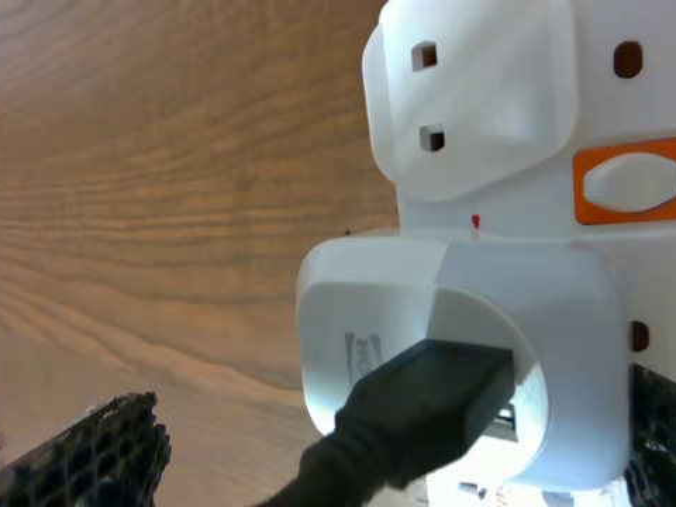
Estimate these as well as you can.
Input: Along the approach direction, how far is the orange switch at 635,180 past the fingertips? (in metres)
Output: That'd be 0.014 metres.
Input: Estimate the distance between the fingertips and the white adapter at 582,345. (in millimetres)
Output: That's about 47 millimetres.
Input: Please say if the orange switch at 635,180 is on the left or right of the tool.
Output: Confirmed: right.
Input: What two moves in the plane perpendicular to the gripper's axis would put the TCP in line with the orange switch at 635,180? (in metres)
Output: You'd move 0.053 metres right and 0.047 metres up.
